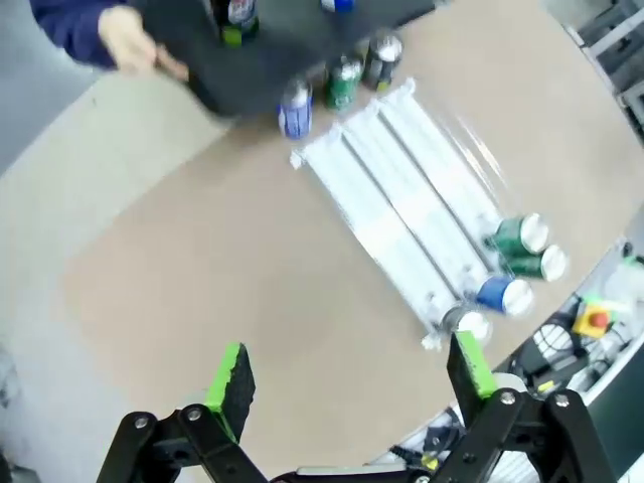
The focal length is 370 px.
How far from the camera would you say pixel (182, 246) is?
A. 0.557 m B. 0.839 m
A.
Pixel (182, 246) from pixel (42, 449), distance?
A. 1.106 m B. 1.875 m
B.
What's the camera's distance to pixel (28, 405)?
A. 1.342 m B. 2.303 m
A.
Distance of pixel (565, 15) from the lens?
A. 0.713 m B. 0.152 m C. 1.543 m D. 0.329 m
C.
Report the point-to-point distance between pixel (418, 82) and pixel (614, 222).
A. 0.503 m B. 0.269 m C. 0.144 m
A.
